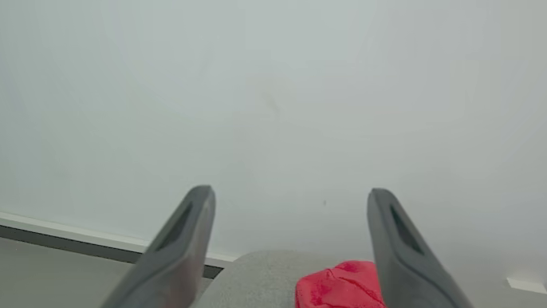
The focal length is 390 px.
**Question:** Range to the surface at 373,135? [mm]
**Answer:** 592

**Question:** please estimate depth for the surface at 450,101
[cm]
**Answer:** 54.5

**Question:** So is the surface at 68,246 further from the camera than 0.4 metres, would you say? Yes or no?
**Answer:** Yes.

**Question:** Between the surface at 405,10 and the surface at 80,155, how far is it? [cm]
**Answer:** 59.7

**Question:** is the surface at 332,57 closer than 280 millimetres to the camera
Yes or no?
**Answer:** No.

